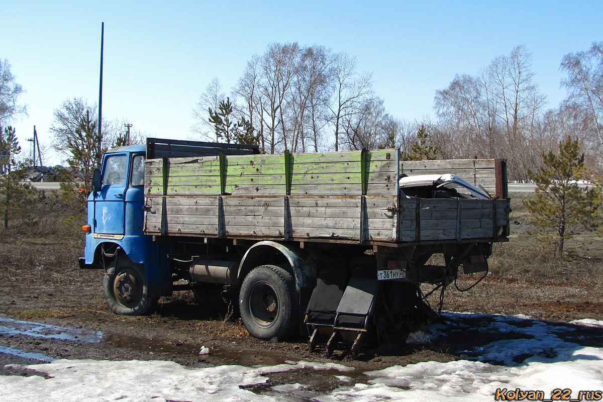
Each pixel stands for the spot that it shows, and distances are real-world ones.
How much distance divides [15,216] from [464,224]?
74.2 feet

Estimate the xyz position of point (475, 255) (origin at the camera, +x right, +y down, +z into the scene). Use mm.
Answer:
(2235, 695, 6488)

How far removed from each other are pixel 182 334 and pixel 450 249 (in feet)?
12.1

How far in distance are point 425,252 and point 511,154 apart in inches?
1547

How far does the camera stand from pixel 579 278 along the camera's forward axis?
11.4 meters

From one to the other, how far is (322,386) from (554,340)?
3.17m

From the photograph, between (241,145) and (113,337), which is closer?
(113,337)

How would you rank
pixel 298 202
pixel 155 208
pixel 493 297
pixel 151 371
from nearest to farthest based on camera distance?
pixel 151 371 < pixel 298 202 < pixel 155 208 < pixel 493 297

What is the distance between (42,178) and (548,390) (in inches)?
1752

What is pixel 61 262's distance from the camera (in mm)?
13555

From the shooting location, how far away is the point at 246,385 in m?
4.58

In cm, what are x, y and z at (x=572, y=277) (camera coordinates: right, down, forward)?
(622, 176, 1157)

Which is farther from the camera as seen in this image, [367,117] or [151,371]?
[367,117]

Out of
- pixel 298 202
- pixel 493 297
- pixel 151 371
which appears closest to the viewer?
pixel 151 371

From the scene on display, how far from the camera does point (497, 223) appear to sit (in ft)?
20.7

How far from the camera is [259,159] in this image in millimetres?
6359

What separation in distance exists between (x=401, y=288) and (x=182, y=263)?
3.58 meters

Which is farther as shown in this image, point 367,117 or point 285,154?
point 367,117

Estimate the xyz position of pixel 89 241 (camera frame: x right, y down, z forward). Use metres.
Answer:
(-3.58, 0.68, 8.50)

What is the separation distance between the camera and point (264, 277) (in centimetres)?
634

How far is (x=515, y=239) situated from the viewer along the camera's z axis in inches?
703

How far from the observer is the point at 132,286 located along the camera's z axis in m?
7.98

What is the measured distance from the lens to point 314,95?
39750 mm
